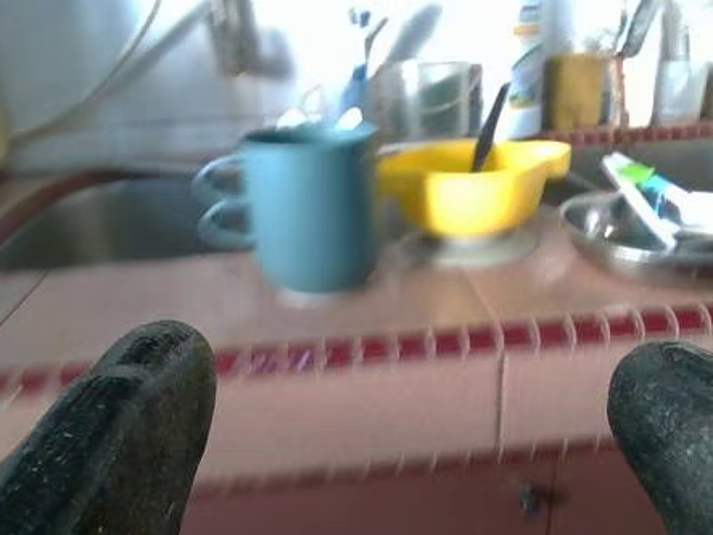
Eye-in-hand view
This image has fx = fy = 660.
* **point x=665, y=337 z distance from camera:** 14 in.
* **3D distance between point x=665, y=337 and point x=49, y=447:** 14 in.
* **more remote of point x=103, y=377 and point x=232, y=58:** Point x=232, y=58.
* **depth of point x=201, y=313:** 15 in.
